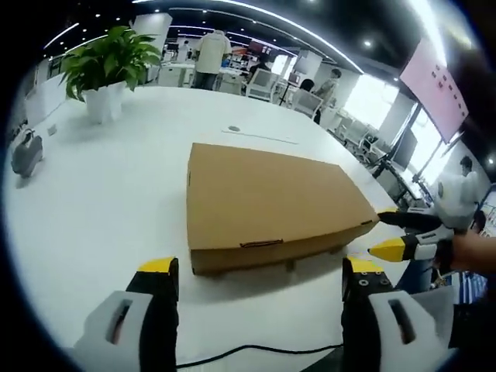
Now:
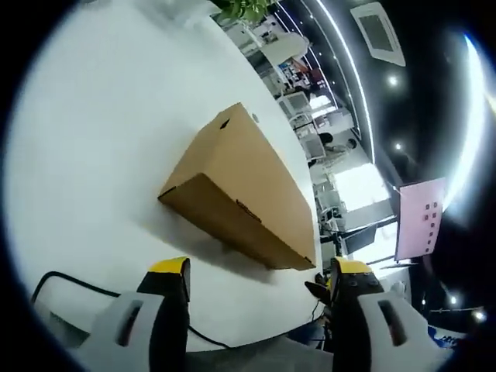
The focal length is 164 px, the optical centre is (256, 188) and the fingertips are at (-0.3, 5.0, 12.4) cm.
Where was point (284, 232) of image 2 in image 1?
[321, 221]
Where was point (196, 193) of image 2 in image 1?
[205, 261]
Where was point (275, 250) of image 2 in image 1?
[324, 241]
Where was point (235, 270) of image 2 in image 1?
[309, 276]
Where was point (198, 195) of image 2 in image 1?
[209, 261]
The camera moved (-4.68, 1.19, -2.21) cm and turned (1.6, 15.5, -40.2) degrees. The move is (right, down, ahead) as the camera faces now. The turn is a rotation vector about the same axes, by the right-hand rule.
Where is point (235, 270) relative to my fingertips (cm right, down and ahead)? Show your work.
Same point in image 1: (309, 276)
Lens distortion: noticeable, but triangulation still works here
Corrected for the turn = (309, 276) rotated by (-1.6, -15.5, 40.2) degrees = (196, 281)
Shift in x = 196 - 235 = -39 px
Pixels from centre = 196 - 256 = -60 px
Depth = (focal length * move right - pixels from centre * move ahead) / shift = (164 * (-4.68) - (-60) * (-2.21)) / (-39) = (-767.52 - 132.6) / (-39) = -900.12 / (-39) = 23.1 cm
Right of the camera ~ -3.3 cm
Down from the camera ~ 12.6 cm
From the fingertips = (right, down, depth) - fingertips = (-3.3, 12.6, 23.1) - (-0.3, 5.0, 12.4) = (-3.0, 7.6, 10.7) cm
Is that point where the fingertips would close? no
